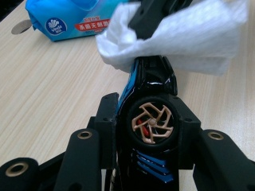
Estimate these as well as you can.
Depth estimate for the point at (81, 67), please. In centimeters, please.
The point at (81, 67) has a depth from the camera of 25.5cm.
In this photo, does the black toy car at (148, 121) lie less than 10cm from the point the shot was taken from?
yes
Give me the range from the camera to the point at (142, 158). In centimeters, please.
Looking through the camera, the point at (142, 158) is about 7.8cm away.
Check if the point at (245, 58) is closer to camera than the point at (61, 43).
yes
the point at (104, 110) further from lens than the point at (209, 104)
no
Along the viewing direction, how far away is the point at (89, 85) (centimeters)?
The scene depth at the point at (89, 85) is 23.3cm.
